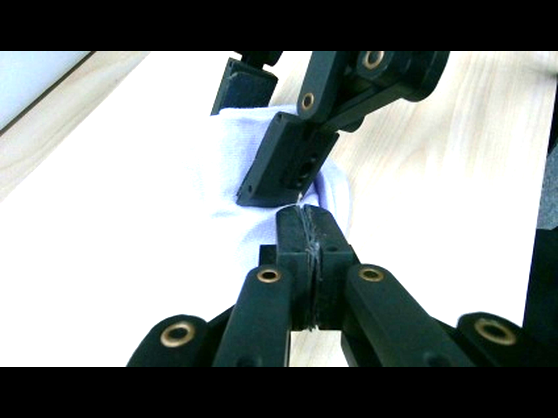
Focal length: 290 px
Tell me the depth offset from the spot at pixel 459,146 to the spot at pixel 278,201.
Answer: Around -4.4 centimetres, I think.
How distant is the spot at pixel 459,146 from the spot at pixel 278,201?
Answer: Around 10.9 centimetres, point to point.
